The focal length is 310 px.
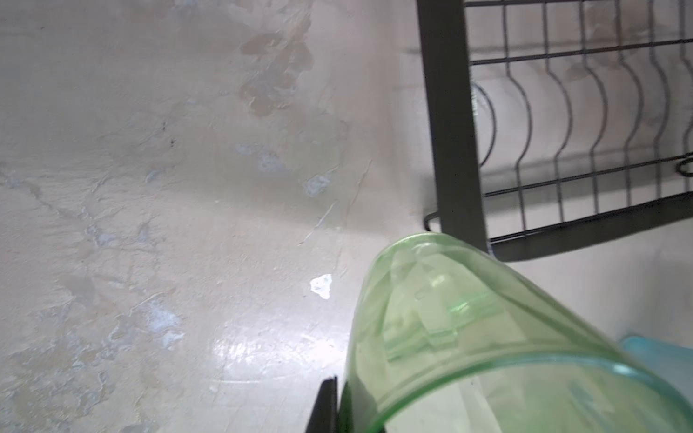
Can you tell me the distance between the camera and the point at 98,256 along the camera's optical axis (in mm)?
198

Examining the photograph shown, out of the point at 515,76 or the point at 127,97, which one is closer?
the point at 127,97

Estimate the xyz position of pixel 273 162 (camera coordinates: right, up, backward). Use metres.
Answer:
(-0.051, 0.035, -0.219)

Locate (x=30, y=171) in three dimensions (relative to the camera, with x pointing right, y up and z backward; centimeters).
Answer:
(-19.0, 2.5, -18.8)

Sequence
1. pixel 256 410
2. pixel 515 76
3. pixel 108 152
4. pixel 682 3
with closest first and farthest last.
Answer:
pixel 108 152 < pixel 256 410 < pixel 515 76 < pixel 682 3

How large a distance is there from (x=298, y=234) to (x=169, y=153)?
0.097 metres

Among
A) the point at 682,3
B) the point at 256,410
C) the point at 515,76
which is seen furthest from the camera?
the point at 682,3

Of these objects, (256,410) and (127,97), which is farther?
(256,410)

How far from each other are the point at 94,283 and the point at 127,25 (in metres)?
0.153

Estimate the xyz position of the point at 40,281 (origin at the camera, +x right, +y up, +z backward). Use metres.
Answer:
(-0.188, -0.038, -0.192)

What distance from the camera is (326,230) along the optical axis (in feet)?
0.753

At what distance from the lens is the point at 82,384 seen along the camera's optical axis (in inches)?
7.84

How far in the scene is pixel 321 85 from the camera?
22.4 cm

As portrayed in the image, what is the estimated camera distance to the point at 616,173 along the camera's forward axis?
0.275 metres

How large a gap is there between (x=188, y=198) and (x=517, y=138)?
0.251m

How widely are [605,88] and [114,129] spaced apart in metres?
0.376

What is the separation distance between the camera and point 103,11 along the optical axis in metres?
0.193

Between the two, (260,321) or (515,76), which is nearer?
(260,321)

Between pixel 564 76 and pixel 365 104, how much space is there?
169mm

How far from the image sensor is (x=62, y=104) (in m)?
0.191

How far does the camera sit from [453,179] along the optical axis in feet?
0.646

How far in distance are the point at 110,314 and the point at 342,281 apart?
15.3cm

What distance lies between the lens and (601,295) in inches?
11.38
